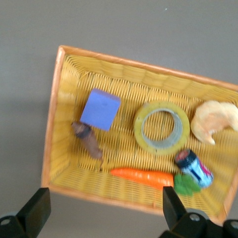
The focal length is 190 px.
Input: Can you tell me the distance from the gripper's fingers to the tape at pixel (162, 106) (m)?
Output: 0.25 metres
